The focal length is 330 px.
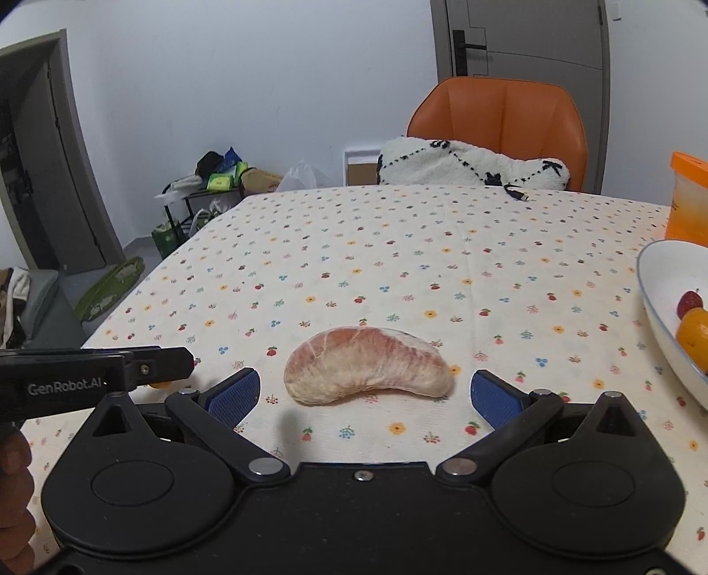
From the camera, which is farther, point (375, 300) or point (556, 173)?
point (556, 173)

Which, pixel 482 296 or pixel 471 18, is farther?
pixel 471 18

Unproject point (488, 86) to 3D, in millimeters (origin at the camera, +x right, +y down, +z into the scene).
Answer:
(329, -541, 705)

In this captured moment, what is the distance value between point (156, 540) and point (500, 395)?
10.4 cm

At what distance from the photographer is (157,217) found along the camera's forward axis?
202.0cm

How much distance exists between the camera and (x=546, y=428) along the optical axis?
72mm

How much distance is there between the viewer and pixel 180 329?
0.23 m

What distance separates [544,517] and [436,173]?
0.75m

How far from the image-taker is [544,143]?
0.65 meters

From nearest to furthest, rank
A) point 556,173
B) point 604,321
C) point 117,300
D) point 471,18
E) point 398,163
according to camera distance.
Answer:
point 604,321 < point 556,173 < point 398,163 < point 471,18 < point 117,300

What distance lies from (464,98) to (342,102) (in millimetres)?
865

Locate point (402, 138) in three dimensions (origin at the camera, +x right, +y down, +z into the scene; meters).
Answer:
(0.095, -0.384, 0.762)

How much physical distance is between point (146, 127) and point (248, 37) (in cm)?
92.6

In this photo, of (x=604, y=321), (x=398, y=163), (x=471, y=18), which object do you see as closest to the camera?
(x=604, y=321)

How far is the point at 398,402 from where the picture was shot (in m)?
0.16

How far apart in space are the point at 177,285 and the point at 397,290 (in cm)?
20.7

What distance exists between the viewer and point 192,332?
22.3 centimetres

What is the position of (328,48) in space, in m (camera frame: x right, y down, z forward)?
(-0.164, -1.147, 1.242)

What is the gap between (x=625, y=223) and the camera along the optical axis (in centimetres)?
29.5

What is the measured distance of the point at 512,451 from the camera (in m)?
0.06

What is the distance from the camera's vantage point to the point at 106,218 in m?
1.92

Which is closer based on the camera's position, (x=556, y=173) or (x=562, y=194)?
(x=562, y=194)

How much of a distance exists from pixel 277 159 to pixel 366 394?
67.53 inches
